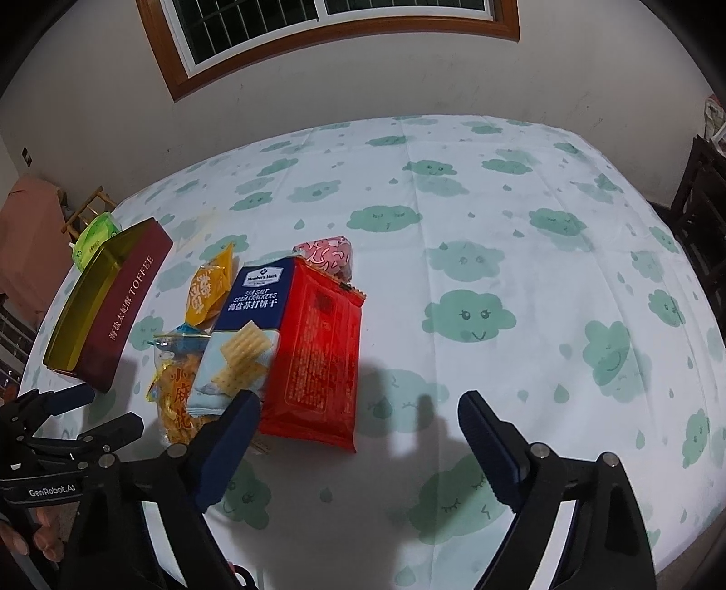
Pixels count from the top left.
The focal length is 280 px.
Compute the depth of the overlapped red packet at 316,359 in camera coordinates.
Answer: around 0.149 m
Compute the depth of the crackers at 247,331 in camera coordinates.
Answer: around 0.155 m
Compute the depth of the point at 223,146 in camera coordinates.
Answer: around 1.059 m
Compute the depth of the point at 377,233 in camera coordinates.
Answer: around 0.248 m
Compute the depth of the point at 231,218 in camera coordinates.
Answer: around 0.321 m
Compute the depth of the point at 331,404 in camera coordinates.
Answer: around 0.141 m
